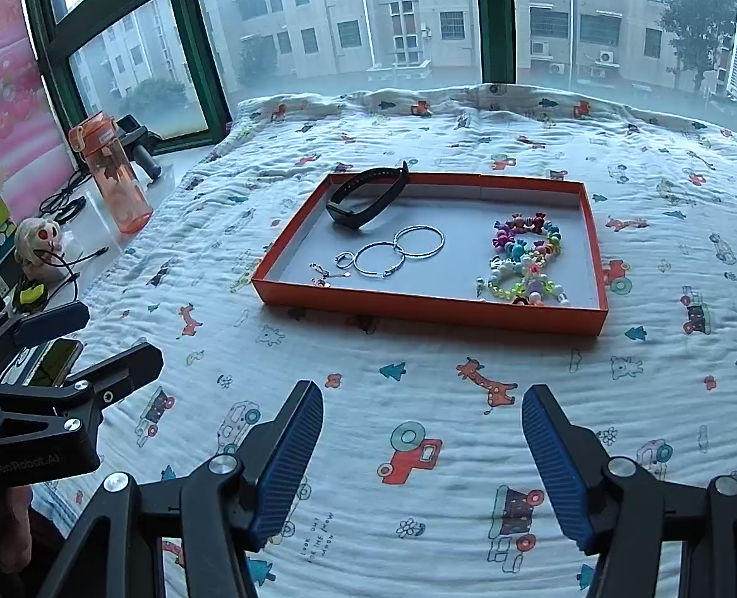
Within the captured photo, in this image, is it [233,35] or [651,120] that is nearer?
[651,120]

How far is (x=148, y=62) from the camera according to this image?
726 millimetres

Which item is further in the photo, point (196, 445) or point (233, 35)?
point (233, 35)

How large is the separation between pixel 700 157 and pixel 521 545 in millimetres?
582

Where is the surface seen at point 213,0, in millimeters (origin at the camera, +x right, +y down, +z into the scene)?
(-348, -605, 582)

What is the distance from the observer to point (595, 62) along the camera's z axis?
0.475m

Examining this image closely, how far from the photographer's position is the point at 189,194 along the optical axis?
0.575 meters

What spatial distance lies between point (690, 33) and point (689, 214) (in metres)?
0.377

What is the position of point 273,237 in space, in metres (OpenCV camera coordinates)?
(-0.111, -0.070, 0.437)

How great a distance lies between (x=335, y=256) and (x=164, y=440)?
238mm

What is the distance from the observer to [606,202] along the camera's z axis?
37.2 cm

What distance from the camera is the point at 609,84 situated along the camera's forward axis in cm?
49.1

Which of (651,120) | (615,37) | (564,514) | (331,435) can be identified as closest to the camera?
(564,514)

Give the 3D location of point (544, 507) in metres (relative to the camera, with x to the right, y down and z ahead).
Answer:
(0.099, 0.124, 0.187)

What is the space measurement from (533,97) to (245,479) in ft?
2.120

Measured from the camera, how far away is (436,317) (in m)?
0.299

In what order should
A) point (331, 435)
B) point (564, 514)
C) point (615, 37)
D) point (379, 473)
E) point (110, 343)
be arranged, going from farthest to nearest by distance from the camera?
point (615, 37) → point (110, 343) → point (331, 435) → point (379, 473) → point (564, 514)

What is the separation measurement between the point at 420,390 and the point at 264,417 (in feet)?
0.384

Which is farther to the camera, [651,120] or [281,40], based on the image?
[281,40]

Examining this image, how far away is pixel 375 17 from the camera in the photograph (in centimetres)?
55.0

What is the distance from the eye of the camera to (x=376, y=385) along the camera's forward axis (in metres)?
0.275

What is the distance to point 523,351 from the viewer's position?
26.9 centimetres

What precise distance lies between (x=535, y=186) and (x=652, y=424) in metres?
0.276
